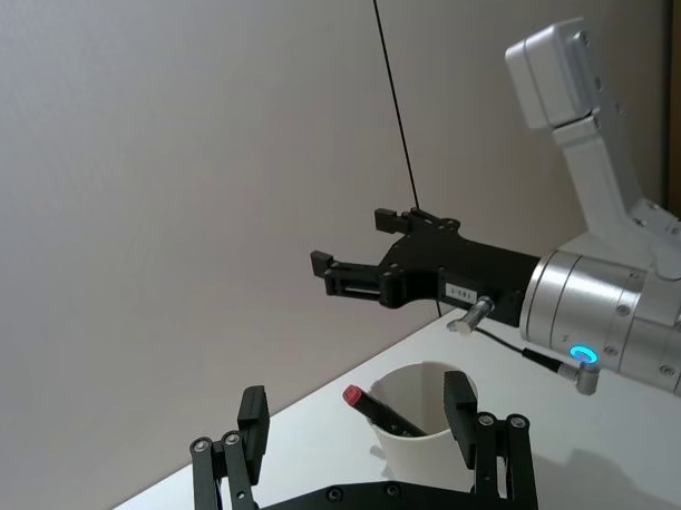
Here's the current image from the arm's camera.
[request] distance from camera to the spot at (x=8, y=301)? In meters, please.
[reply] Around 0.386 m.
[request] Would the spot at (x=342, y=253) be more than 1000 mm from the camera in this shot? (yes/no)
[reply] No.
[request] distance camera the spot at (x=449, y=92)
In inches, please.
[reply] Looks like 22.2 in.
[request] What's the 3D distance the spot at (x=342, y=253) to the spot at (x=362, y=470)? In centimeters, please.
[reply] I'd say 24.1 cm.
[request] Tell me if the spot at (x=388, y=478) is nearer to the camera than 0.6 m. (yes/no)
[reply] Yes.
